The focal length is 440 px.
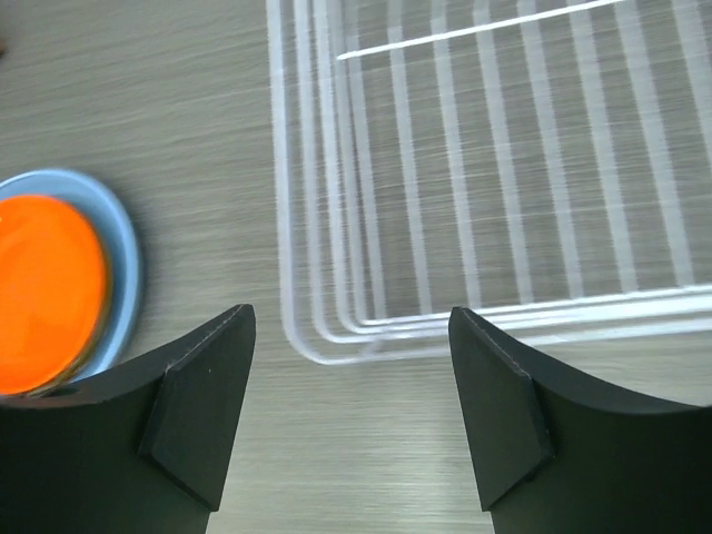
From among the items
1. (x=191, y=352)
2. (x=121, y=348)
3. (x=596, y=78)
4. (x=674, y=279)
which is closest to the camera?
(x=191, y=352)

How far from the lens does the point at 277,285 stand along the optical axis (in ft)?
1.060

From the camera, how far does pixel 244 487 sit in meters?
0.306

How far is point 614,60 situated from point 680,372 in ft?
0.683

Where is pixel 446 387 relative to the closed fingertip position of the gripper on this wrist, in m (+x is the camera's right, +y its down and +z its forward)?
(0.062, 0.062, 0.138)

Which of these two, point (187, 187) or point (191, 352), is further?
point (187, 187)

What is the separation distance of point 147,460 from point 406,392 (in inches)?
9.16

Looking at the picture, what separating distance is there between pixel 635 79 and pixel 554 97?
52 mm

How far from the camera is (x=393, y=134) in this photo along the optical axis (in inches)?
12.67

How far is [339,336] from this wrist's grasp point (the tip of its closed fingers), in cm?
16.2

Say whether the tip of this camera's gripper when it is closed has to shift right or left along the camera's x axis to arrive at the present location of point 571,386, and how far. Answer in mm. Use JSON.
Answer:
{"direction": "right", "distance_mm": 43}

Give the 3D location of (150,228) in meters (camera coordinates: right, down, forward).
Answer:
(-0.169, -0.031, 0.353)

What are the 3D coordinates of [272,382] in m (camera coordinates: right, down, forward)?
(-0.062, 0.083, 0.313)

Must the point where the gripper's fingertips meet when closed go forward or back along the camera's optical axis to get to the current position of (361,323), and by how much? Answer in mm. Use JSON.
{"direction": "forward", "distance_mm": 157}

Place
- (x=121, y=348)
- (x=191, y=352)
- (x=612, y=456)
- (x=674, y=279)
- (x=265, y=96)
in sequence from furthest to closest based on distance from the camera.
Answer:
(x=265, y=96) → (x=121, y=348) → (x=674, y=279) → (x=191, y=352) → (x=612, y=456)

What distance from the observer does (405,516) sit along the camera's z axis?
28.1cm

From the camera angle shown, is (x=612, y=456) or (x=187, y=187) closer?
(x=612, y=456)

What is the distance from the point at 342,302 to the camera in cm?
31.1

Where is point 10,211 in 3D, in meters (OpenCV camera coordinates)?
(-0.278, -0.044, 0.345)

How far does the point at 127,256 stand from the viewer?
321 mm

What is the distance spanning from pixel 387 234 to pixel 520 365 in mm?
222

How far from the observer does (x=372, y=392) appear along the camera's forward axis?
0.975 ft

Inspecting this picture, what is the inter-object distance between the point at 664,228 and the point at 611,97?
9.5cm

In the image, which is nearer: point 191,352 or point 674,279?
point 191,352

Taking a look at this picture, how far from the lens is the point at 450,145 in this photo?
1.021ft

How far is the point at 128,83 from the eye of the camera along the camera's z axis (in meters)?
0.380

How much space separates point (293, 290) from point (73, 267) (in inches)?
6.88
